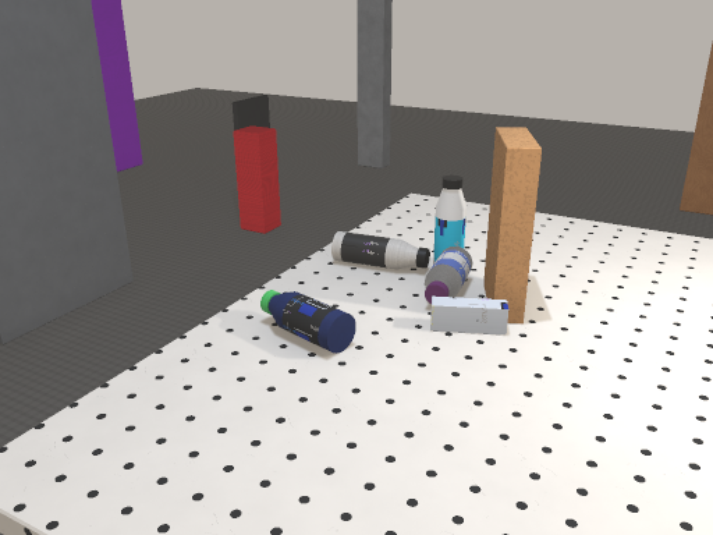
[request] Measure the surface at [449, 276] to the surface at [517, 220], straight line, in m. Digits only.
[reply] 0.131
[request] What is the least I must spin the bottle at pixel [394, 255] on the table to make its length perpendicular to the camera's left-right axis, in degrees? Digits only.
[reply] 68
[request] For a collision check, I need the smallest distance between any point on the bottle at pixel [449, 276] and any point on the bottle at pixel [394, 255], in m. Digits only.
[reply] 0.019
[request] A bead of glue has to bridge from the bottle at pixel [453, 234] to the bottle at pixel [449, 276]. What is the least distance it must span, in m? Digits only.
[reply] 0.007
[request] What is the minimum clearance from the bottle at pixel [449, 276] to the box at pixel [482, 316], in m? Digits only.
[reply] 0.024
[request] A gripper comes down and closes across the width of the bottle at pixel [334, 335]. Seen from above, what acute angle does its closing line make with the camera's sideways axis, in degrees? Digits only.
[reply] 48
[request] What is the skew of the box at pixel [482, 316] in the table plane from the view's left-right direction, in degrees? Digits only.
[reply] 7
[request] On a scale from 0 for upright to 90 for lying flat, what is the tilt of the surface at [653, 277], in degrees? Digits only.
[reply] 90
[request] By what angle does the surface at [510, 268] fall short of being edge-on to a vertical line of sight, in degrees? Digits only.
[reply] 0
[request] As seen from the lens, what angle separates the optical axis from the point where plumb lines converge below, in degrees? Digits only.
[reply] 67
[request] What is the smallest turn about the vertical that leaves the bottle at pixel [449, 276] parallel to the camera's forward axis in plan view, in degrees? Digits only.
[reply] 21
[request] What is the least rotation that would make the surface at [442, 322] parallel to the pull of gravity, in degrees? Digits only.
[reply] 0
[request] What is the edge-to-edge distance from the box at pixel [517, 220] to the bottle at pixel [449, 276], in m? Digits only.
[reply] 0.020
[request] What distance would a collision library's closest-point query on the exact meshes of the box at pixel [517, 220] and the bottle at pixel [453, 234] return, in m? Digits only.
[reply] 0.052
